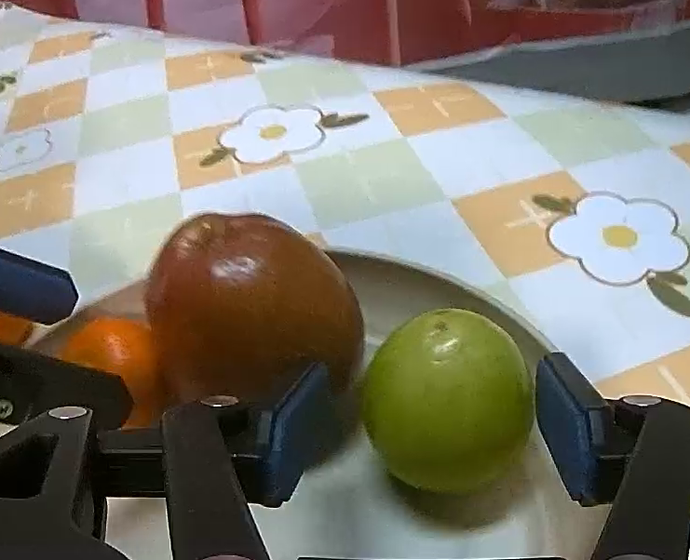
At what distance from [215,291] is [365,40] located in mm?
832

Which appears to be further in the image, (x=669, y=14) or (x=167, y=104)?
(x=669, y=14)

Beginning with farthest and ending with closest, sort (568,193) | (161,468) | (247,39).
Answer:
(247,39)
(568,193)
(161,468)

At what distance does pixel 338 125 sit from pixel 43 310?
0.193m

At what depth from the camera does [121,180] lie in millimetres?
334

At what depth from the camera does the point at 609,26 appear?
98.3 cm

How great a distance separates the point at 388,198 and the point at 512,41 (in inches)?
31.16

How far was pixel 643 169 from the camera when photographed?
28.5 cm

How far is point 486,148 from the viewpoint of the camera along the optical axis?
1.029 feet

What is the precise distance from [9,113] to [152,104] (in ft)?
0.361

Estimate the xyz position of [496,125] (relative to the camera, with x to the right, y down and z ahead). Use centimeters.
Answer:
(7.4, -7.5, 32.8)

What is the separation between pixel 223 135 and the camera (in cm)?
35.2

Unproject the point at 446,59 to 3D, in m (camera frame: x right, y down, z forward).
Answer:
(0.146, -0.325, 0.979)

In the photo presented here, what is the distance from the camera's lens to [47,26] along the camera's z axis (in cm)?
53.2

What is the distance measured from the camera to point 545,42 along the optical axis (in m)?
0.990

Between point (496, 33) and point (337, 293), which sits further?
point (496, 33)

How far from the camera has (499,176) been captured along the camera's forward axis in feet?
0.968

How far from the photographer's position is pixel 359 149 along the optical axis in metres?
0.325

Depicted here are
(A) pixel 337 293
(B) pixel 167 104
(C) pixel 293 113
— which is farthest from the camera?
(B) pixel 167 104

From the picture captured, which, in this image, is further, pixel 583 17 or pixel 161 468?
pixel 583 17

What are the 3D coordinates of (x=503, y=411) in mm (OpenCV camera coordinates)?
(36, 31, 158)

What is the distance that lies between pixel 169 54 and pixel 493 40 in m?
0.664

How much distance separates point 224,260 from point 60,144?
0.784 ft
